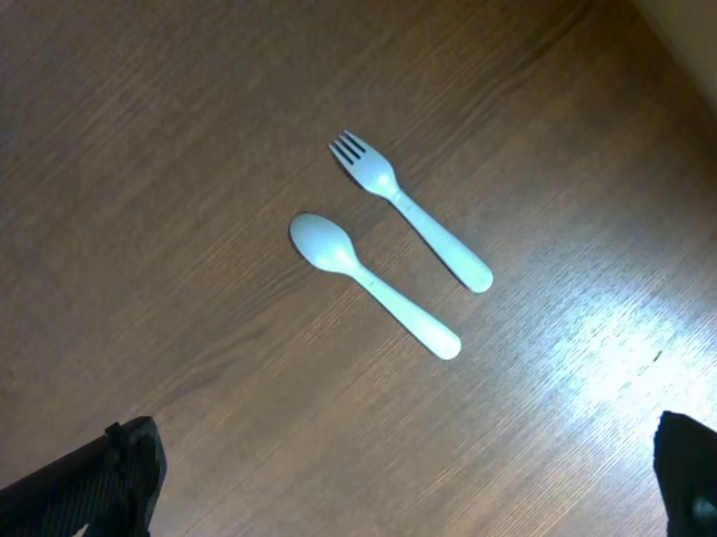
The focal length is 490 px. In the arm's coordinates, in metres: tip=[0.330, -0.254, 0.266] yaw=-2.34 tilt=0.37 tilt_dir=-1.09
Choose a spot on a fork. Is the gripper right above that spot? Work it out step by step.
Fork: pixel (362, 161)
Spot straight below the gripper: (353, 285)
Error right in the picture: about 0.006 m
Error up in the picture: about 0.092 m
Picture right, in the arm's axes = (cos(yaw), sin(yaw)) = (cos(-2.34), sin(-2.34)) = (-0.696, -0.718)
Picture up, in the arm's axes = (-sin(yaw), cos(yaw)) = (0.718, -0.696)
Move = error right * picture right + error up * picture up = 0.006 * (-0.696, -0.718) + 0.092 * (0.718, -0.696) = (0.062, -0.068) m
Target = tip + move = (0.330, -0.254) + (0.062, -0.068) = (0.392, -0.322) m
Length of the move = sqrt(0.062^2 + (-0.068)^2) = 0.092 m
Lined up (within 0.02 m)? 0.092 >= 0.02, so no
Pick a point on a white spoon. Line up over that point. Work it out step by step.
White spoon: pixel (321, 240)
Spot straight below the gripper: (353, 285)
Error right in the picture: about -0.023 m
Error up in the picture: about 0.035 m
Picture right, in the arm's axes = (cos(yaw), sin(yaw)) = (cos(-2.34), sin(-2.34)) = (-0.696, -0.718)
Picture up, in the arm's axes = (-sin(yaw), cos(yaw)) = (0.718, -0.696)
Move = error right * picture right + error up * picture up = -0.023 * (-0.696, -0.718) + 0.035 * (0.718, -0.696) = (0.041, -0.008) m
Target = tip + move = (0.330, -0.254) + (0.041, -0.008) = (0.371, -0.262) m
Length of the move = sqrt(0.041^2 + (-0.008)^2) = 0.042 m
Lined up before moving (within 0.02 m)? 0.042 >= 0.02, so no
